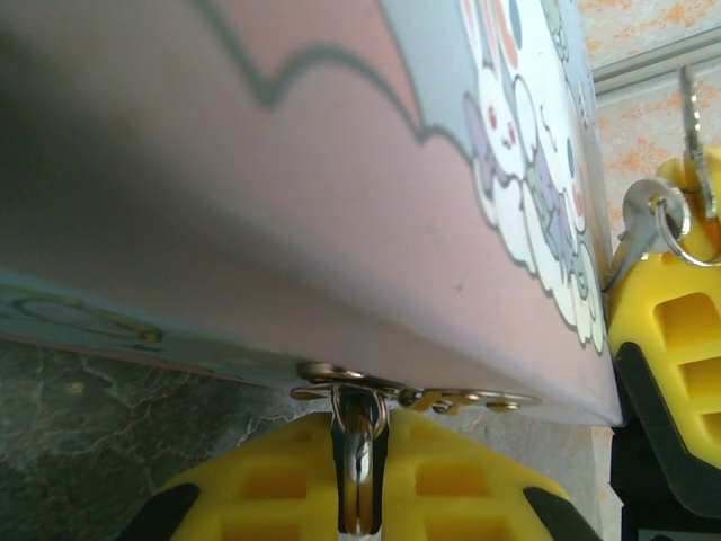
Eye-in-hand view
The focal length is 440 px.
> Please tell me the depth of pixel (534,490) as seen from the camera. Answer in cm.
6.2 centimeters.
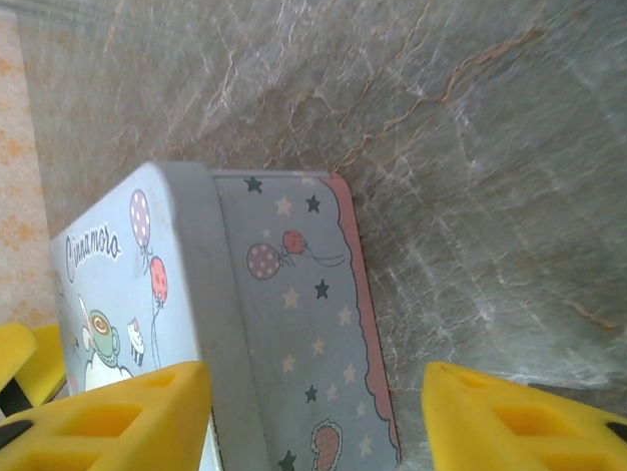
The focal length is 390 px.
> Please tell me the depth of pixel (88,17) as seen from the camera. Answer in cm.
36.6 centimeters.
